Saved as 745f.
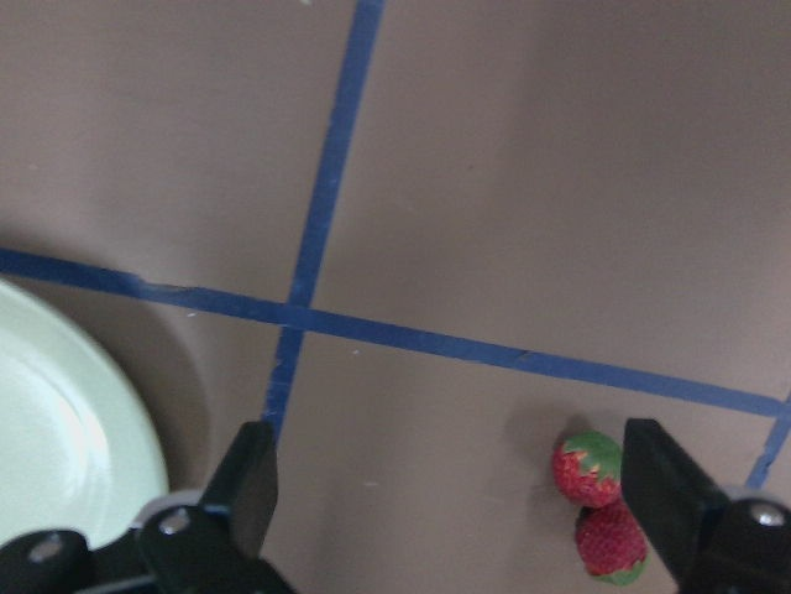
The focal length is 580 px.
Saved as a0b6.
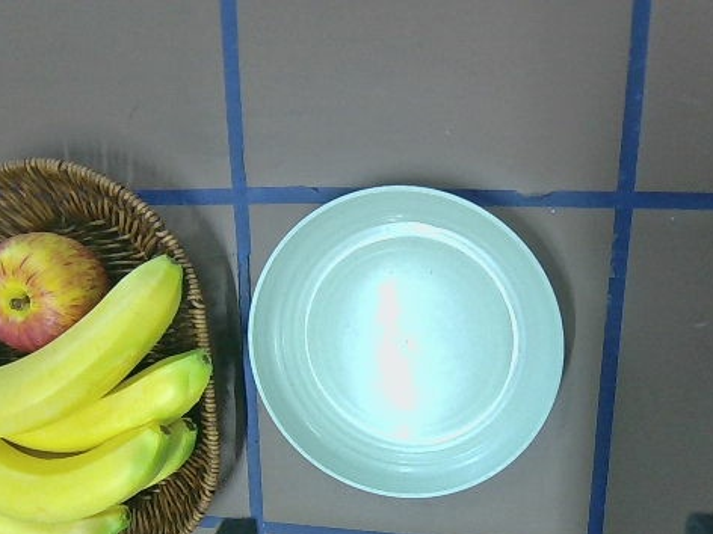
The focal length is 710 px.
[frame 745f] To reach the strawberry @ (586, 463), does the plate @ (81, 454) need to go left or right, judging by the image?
right

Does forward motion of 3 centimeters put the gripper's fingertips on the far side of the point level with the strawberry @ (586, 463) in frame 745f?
nope

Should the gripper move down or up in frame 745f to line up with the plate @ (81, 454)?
down

